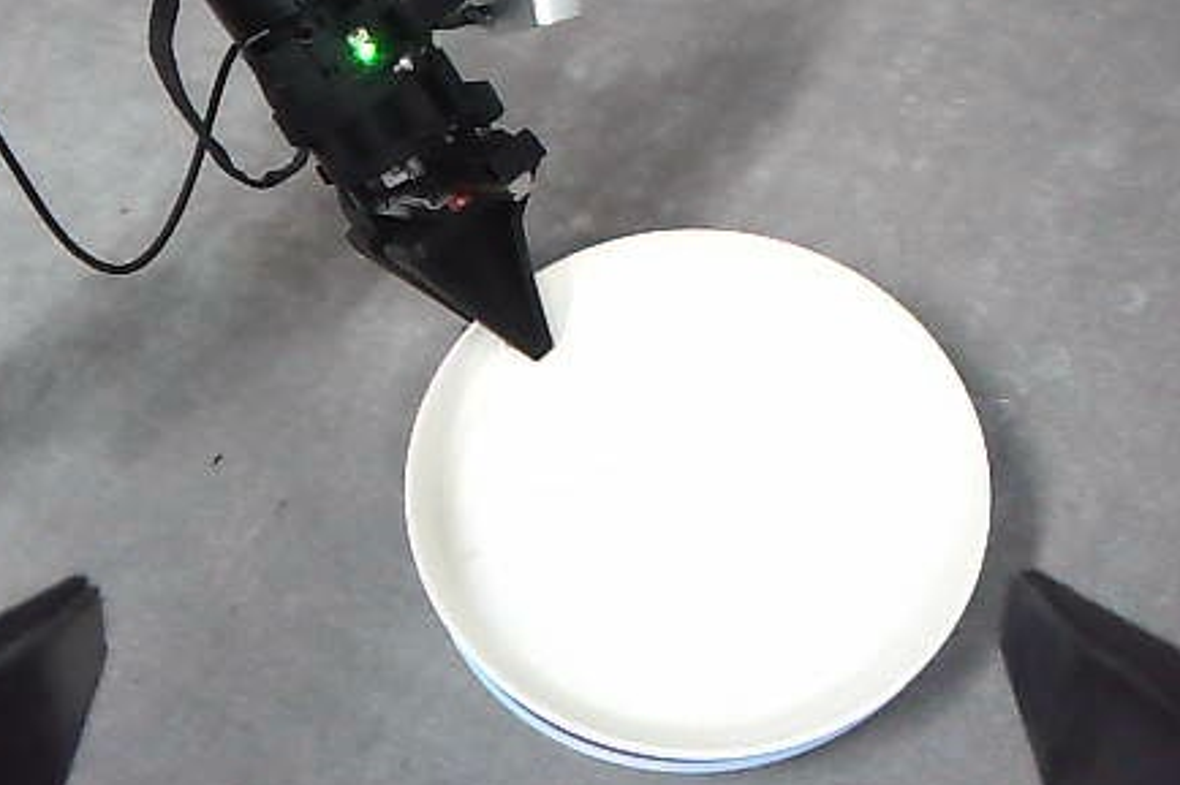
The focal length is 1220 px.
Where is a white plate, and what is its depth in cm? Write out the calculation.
Location: (702, 525)
Endpoints: (406, 497), (988, 497)
Apparent size = 988 - 406 = 582 px
Physical size ≈ 20.7 cm
Depth = focal length · physical size / apparent size = 1220 · 20.7 / 582 = 43.4 cm
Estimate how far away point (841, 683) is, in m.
0.401
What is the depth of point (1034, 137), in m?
0.542
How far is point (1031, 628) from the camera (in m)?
0.116
